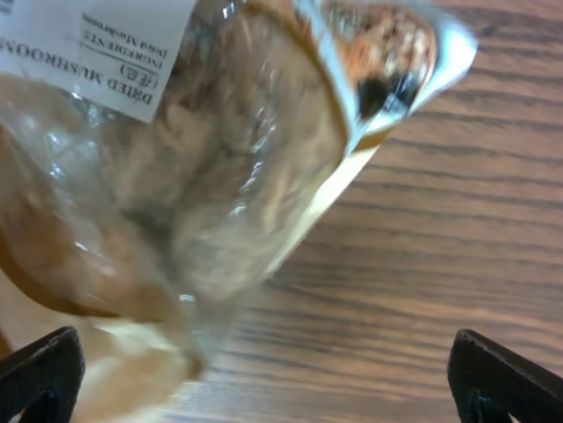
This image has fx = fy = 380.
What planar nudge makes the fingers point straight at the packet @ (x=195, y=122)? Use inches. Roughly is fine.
left: 1 in, then up: 2 in
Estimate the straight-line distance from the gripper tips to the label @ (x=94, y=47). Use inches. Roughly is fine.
4 in
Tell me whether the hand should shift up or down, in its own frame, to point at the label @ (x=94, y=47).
up
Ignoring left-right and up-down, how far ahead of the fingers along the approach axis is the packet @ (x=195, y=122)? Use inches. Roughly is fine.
2 in
